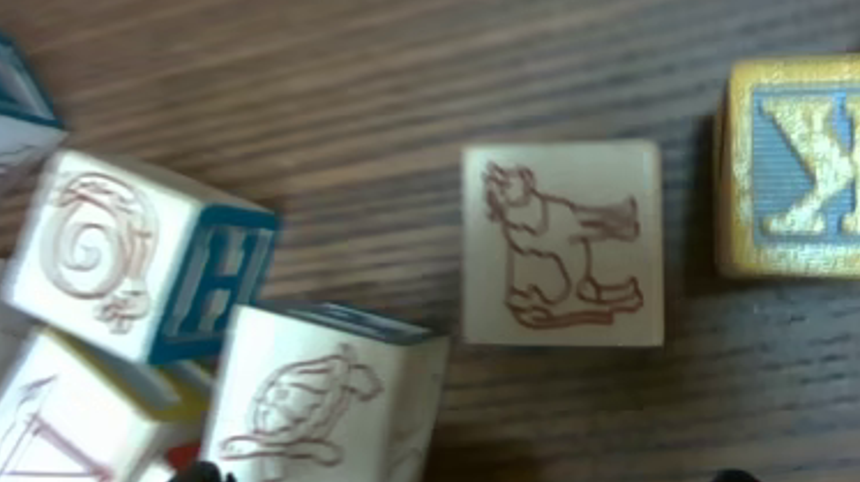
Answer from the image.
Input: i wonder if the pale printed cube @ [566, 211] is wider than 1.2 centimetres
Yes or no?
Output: yes
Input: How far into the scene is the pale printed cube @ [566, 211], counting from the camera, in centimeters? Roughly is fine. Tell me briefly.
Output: About 11 centimetres.
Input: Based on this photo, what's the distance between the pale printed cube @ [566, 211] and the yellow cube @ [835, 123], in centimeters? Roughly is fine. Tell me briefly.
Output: It's about 4 centimetres.
